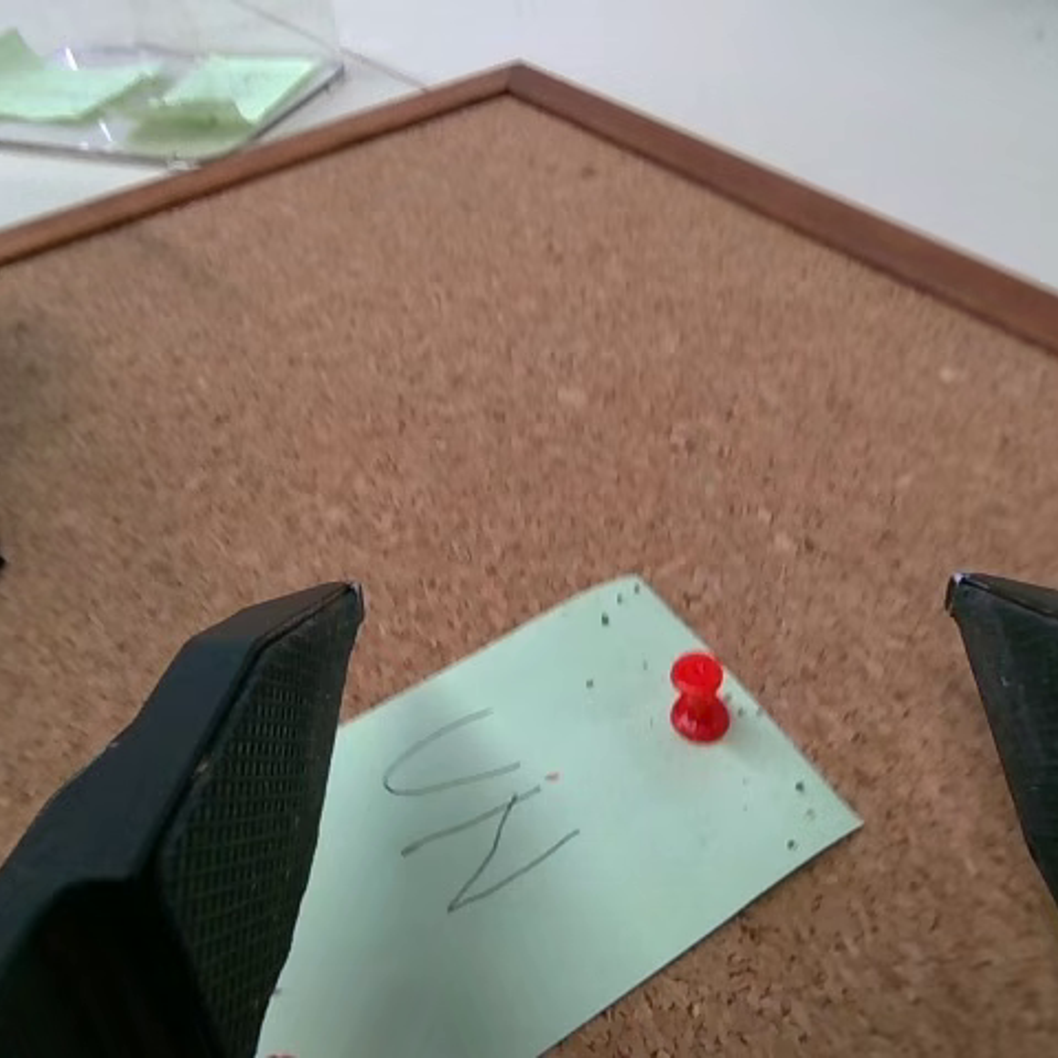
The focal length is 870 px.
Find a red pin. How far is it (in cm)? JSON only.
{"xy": [697, 697], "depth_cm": 11.6}
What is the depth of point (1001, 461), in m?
0.156
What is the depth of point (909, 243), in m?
0.208
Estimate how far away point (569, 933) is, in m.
0.103
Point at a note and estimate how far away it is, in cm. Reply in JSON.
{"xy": [541, 871], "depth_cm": 10.9}
